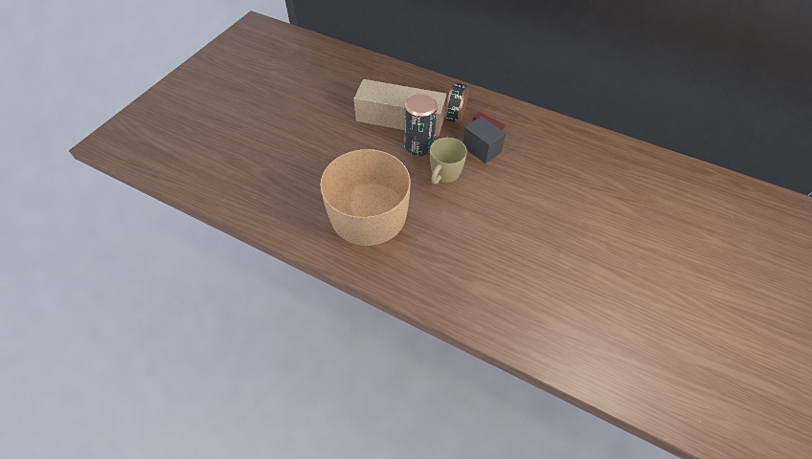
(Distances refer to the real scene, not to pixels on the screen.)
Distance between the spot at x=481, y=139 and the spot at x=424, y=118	0.132 m
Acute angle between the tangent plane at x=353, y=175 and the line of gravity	5 deg
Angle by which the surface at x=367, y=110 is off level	90 deg
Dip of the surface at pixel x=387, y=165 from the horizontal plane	88 deg
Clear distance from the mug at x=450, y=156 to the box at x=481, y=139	0.042 m
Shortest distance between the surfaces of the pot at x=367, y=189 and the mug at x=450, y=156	0.060 m
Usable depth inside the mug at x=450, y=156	0.061 m
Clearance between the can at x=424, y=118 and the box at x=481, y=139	0.062 m
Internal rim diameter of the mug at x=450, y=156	0.072 m
